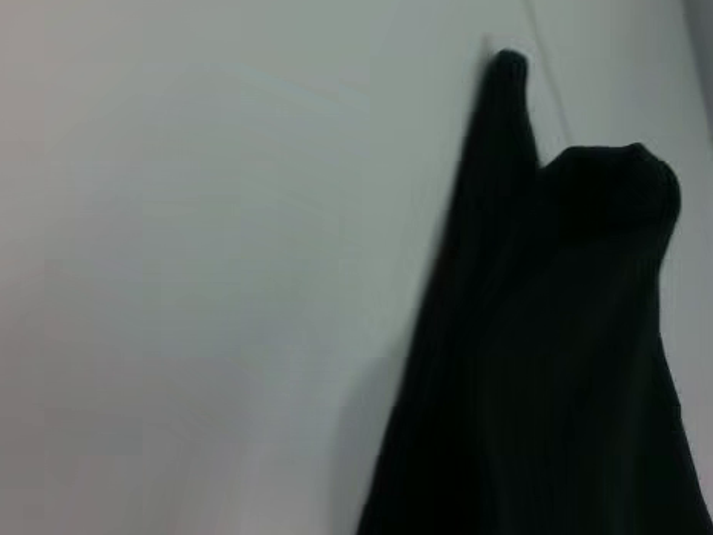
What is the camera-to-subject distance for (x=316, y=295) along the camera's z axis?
19.7 cm

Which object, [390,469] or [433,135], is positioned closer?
[390,469]

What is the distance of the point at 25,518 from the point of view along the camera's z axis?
0.121m

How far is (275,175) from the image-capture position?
187 mm

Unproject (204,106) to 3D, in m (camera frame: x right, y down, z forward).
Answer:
(-0.027, -0.029, 0.168)

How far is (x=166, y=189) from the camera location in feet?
0.506

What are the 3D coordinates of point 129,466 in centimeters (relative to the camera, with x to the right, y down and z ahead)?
(-3.4, 2.9, 13.8)

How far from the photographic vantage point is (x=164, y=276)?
0.496ft

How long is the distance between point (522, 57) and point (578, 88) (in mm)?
119

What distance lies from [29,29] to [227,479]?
0.261 ft

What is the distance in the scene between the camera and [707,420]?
726 millimetres

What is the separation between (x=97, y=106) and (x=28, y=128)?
0.015m

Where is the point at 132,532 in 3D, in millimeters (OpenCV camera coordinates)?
(-33, 39, 139)

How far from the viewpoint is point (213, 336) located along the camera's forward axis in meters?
0.161

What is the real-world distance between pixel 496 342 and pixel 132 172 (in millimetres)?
156

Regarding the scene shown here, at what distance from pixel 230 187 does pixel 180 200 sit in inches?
0.63

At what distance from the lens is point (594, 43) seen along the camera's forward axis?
50.1cm

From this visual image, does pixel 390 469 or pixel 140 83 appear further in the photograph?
pixel 390 469

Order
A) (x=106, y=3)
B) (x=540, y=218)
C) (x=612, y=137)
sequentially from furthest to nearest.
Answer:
1. (x=612, y=137)
2. (x=540, y=218)
3. (x=106, y=3)

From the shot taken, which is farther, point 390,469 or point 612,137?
point 612,137

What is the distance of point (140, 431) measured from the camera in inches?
5.57

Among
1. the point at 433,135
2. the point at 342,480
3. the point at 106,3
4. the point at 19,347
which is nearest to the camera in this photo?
the point at 19,347

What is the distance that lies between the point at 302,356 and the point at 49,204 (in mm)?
72
